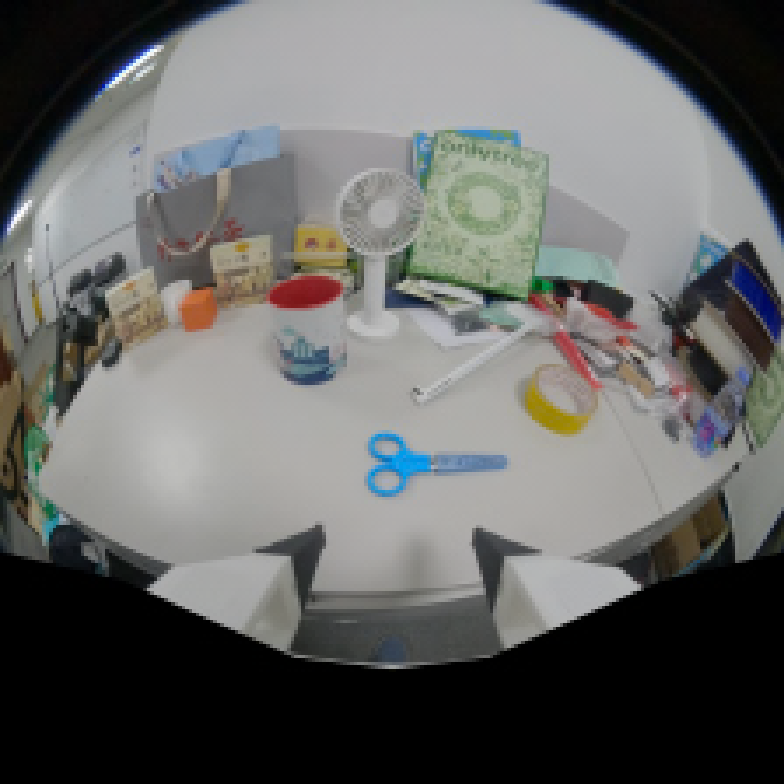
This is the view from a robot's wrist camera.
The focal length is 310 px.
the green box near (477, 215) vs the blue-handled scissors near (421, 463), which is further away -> The green box.
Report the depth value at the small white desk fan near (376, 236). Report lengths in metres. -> Approximately 0.313 m.
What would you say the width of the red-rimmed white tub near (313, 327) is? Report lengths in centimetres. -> Approximately 6.6 cm.
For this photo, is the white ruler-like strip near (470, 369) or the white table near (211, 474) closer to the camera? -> The white table.
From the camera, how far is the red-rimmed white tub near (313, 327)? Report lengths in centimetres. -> Approximately 27.7 cm.
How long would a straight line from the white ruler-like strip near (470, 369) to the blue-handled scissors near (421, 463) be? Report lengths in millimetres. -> Approximately 136 mm.
